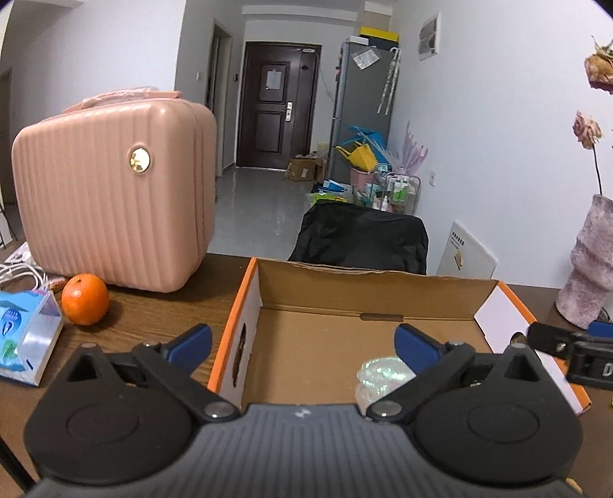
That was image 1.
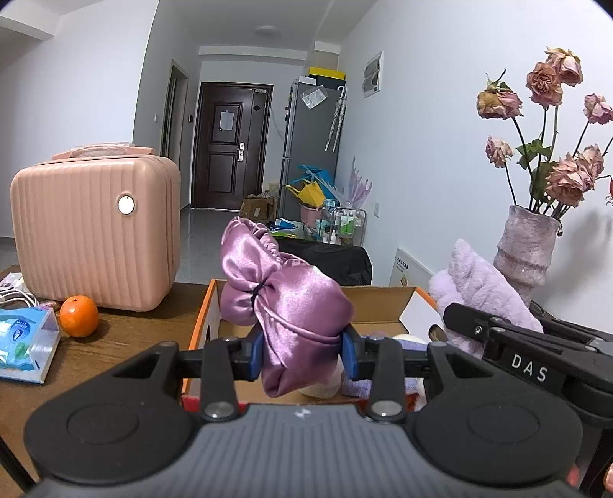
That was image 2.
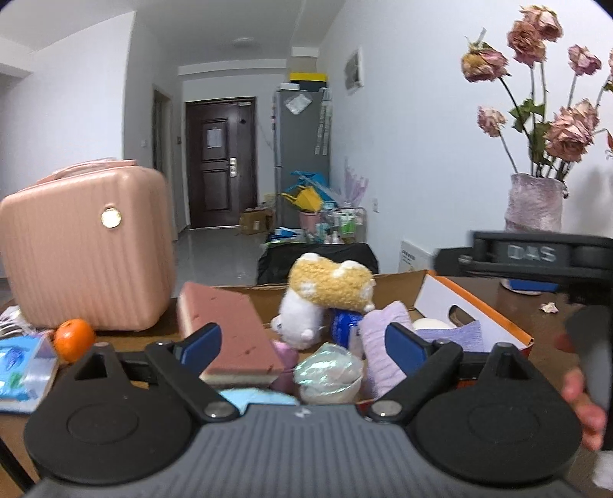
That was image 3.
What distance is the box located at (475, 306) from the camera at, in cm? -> 31.3cm.
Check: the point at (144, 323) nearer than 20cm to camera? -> Nope.
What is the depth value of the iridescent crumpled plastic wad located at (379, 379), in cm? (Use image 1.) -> 20.5cm.
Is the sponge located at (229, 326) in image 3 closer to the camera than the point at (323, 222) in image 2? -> Yep.
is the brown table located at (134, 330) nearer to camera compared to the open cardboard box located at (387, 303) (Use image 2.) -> Yep.
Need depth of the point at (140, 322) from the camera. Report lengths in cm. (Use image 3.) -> 35.4cm.
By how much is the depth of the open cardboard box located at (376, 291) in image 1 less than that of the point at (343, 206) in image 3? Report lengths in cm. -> 194.2cm.
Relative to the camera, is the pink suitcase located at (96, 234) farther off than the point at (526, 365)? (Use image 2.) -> Yep.
